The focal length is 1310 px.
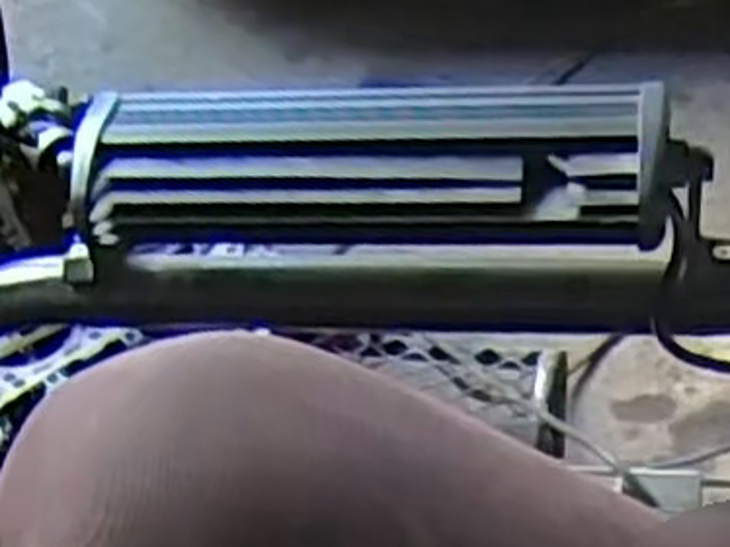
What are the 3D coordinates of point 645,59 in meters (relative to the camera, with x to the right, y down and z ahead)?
(0.594, -0.451, 2.784)

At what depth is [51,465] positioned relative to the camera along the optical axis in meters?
0.313

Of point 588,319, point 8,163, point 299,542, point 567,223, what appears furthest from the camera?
point 8,163

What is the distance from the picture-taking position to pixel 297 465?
1.001ft

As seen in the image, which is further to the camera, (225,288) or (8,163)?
(8,163)

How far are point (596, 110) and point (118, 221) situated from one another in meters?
0.283

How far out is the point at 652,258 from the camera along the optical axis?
76.1cm

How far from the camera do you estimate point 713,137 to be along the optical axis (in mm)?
2360

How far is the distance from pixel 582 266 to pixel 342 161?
6.10 inches

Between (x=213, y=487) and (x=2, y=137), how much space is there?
1.155m

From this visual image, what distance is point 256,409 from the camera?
0.314 metres

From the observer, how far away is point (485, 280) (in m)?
0.808

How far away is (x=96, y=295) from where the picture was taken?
0.873 meters

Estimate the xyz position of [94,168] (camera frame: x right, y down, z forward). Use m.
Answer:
(-0.159, -0.061, 0.787)

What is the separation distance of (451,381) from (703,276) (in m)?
0.675

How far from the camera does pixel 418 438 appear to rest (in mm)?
323

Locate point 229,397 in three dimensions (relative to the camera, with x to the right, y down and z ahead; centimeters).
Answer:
(-3.2, 3.0, 31.4)

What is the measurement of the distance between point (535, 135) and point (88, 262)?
0.317m

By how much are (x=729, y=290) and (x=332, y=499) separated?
0.524 meters

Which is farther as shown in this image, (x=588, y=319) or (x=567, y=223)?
(x=588, y=319)

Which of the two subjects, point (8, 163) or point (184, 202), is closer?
point (184, 202)

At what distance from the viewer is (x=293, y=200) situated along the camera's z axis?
751mm

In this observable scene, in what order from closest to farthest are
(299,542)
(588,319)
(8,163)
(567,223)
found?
1. (299,542)
2. (567,223)
3. (588,319)
4. (8,163)
